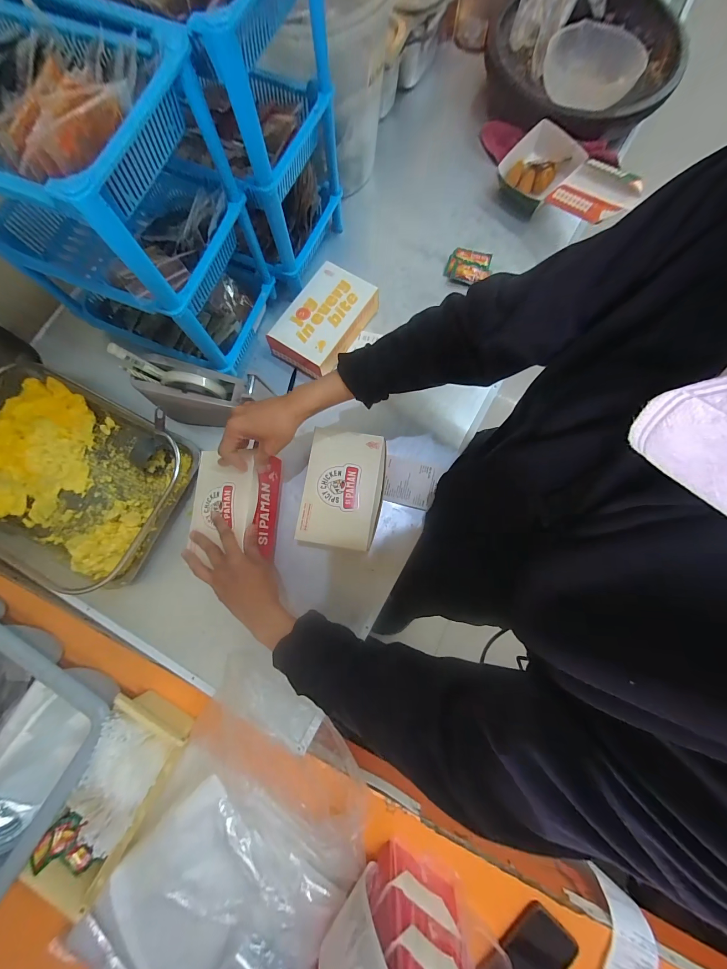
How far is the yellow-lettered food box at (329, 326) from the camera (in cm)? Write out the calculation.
Endpoints: (359, 277), (290, 365)
Physical span ≈ 19.8 cm
Span in pixels = √((359 - 290)² + (365 - 277)²) = 112 px
Focal length ≈ 330 px
Distance = focal length · physical span / span in pixels = 330 · 19.8 / 112 = 58.3 cm
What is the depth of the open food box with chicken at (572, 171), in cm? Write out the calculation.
Endpoints: (515, 143), (624, 213)
Physical span ≈ 23.3 cm
Span in pixels = √((624 - 515)² + (213 - 143)²) = 130 px
Distance = focal length · physical span / span in pixels = 330 · 23.3 / 130 = 59.1 cm
